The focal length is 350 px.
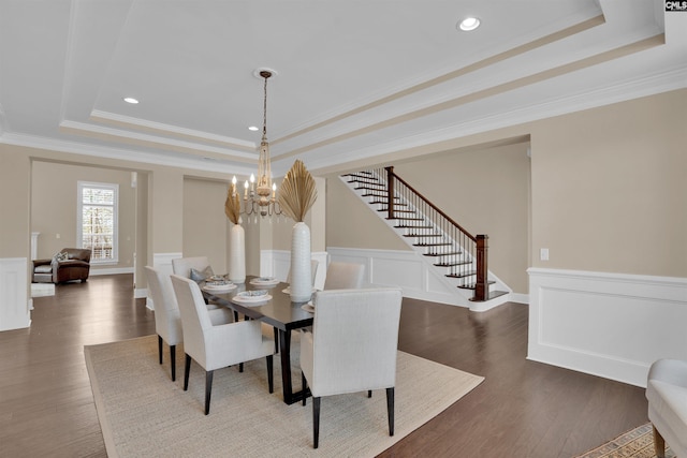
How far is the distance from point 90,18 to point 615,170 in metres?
3.98

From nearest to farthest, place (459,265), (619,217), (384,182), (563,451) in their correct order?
(563,451) → (619,217) → (459,265) → (384,182)

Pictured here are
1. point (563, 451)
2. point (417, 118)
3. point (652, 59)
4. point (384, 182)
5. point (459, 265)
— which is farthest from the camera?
point (384, 182)

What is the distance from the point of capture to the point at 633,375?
2.83 m

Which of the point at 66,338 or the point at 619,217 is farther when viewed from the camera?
the point at 66,338

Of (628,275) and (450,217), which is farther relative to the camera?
(450,217)

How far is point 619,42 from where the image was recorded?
2.38 meters

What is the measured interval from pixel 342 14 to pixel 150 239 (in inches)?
185

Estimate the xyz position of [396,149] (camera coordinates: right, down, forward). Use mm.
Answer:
(690, -1032, 4496)

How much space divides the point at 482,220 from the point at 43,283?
9.38 metres

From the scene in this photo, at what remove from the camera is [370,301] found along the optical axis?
2.02 m

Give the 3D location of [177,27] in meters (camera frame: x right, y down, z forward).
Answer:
(-1.14, -1.38, 2.38)

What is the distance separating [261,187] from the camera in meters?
3.23

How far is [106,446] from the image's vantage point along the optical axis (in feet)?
6.68

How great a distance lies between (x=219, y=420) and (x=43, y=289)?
6857mm

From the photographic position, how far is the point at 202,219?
7.20m

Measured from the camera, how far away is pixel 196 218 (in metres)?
7.14

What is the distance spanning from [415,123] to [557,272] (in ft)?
6.77

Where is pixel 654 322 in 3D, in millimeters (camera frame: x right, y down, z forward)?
(2480, 745, 2762)

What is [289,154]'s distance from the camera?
551 centimetres

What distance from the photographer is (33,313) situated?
17.0 feet

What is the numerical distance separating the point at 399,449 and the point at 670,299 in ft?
7.94
